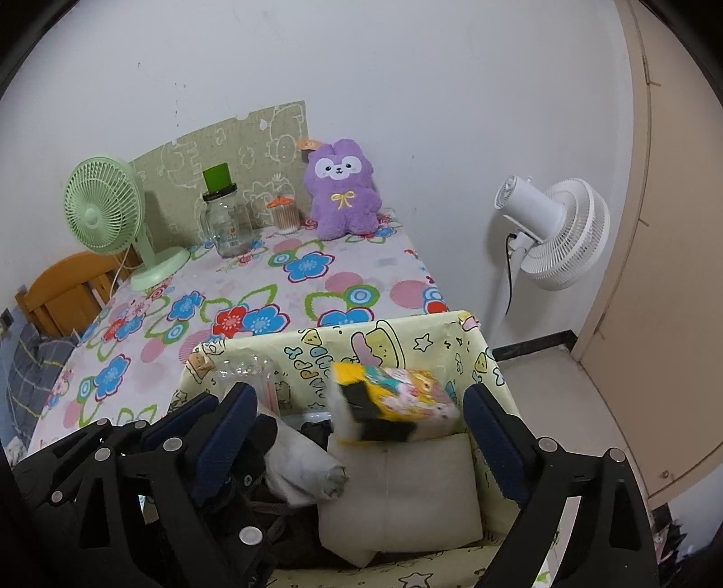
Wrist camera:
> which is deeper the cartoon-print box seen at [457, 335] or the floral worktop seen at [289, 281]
The floral worktop.
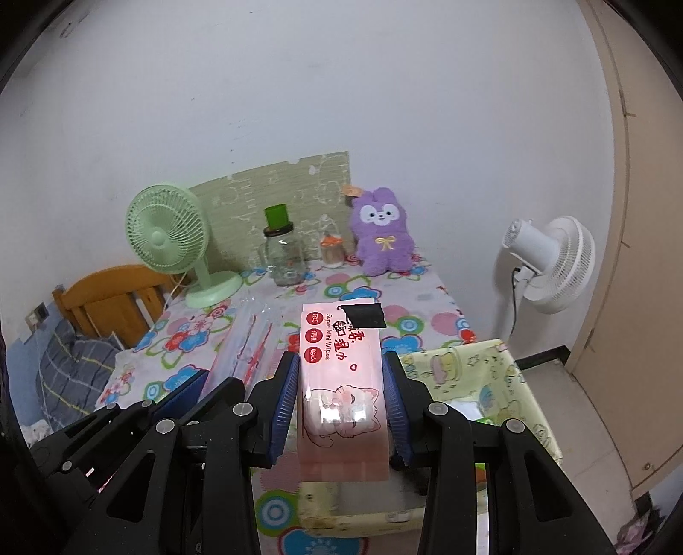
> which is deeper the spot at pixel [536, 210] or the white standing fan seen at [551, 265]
The spot at pixel [536, 210].
